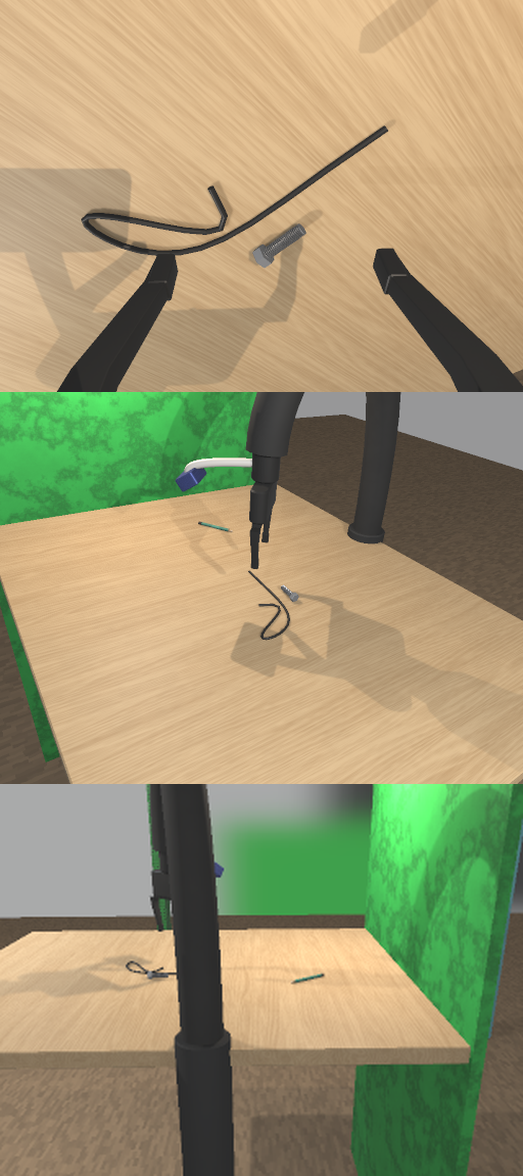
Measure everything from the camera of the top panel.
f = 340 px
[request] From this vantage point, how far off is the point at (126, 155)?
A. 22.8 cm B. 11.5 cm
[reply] A. 22.8 cm
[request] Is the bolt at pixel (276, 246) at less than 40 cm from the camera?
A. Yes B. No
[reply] A. Yes
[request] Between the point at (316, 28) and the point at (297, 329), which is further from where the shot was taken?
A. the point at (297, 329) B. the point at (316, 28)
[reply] A. the point at (297, 329)
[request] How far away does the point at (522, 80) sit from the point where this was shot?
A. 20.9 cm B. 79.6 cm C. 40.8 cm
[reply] A. 20.9 cm
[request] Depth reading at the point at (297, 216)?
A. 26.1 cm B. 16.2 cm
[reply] A. 26.1 cm
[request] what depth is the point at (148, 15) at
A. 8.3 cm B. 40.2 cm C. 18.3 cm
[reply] C. 18.3 cm
